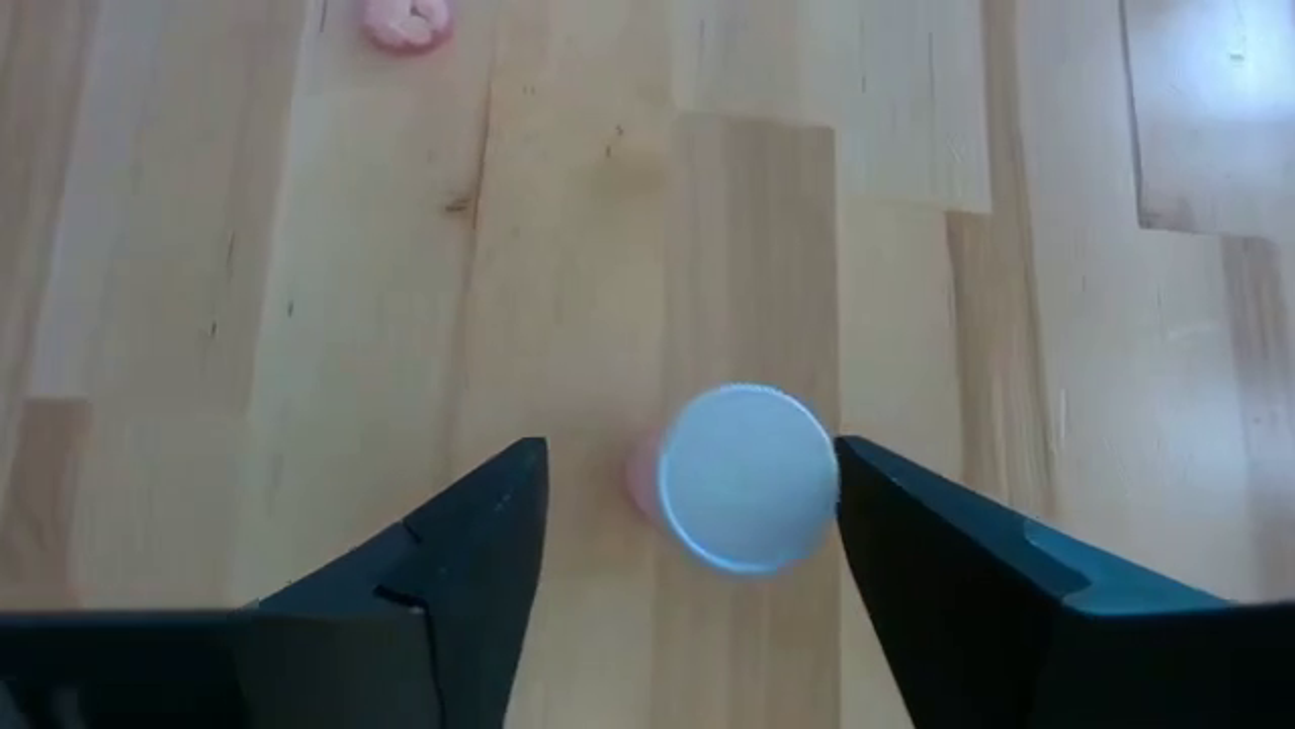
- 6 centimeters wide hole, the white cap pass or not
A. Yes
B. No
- A.
